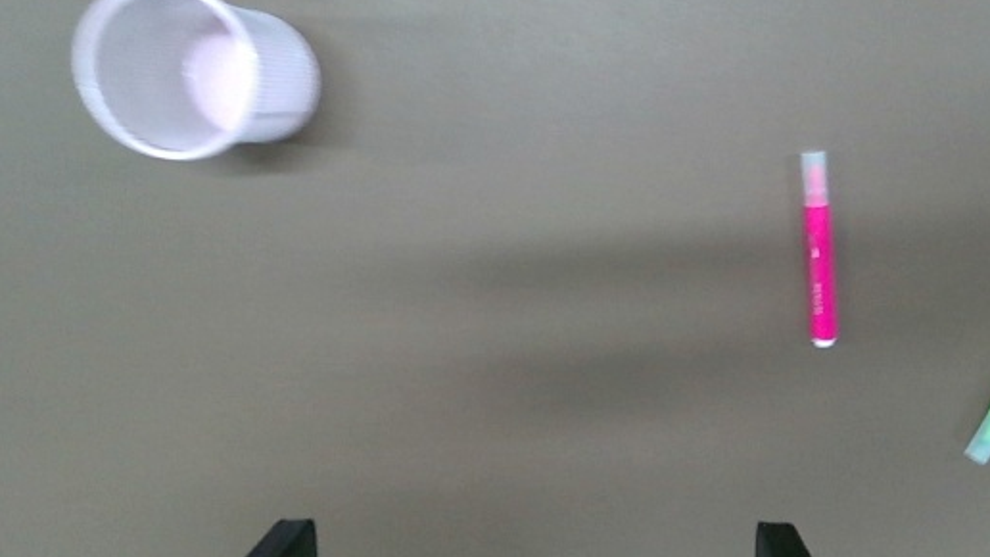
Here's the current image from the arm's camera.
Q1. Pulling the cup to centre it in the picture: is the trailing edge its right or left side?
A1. left

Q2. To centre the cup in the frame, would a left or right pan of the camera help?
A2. left

